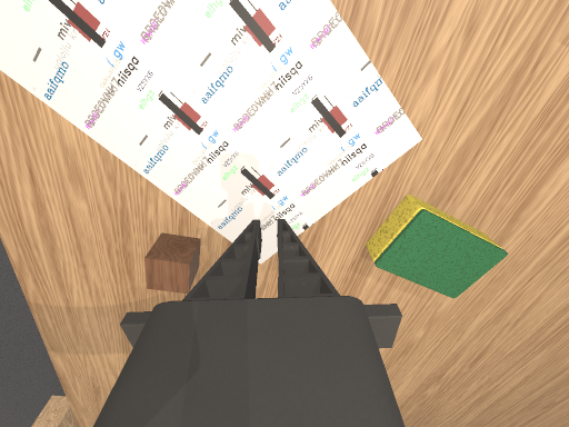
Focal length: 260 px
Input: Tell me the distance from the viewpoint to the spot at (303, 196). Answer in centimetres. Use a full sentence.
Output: The z-distance from the camera to the spot at (303, 196) is 25.7 cm.
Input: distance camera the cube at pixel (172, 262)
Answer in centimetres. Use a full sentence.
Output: The cube at pixel (172, 262) has a depth from the camera of 24.4 cm.
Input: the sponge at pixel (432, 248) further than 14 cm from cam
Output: Yes
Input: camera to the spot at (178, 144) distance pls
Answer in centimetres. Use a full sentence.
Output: The camera is separated from the spot at (178, 144) by 22.8 cm.
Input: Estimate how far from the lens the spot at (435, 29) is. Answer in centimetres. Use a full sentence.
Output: The spot at (435, 29) sits 19.0 cm from the camera.
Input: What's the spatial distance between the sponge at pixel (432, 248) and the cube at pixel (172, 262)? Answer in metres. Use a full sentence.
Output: distance from the sponge at pixel (432, 248) to the cube at pixel (172, 262) is roughly 0.251 m
